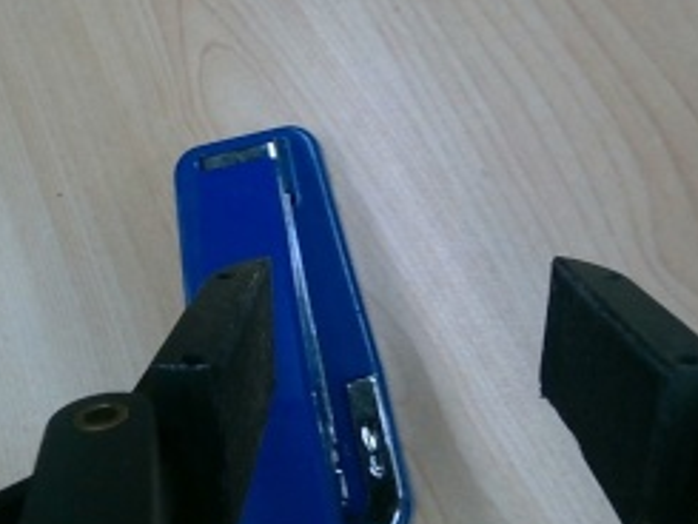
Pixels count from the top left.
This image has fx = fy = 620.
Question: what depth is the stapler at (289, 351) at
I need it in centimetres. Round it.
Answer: Somewhere near 16 centimetres.

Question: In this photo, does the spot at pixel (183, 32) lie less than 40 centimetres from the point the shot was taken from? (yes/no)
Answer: Yes.

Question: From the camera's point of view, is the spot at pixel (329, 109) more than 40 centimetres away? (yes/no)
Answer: No.

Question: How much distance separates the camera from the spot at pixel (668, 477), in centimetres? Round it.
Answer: Around 7 centimetres.

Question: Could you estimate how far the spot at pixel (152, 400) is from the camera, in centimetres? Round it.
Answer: Approximately 7 centimetres.

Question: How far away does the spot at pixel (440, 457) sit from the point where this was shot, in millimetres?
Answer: That's 185 millimetres.

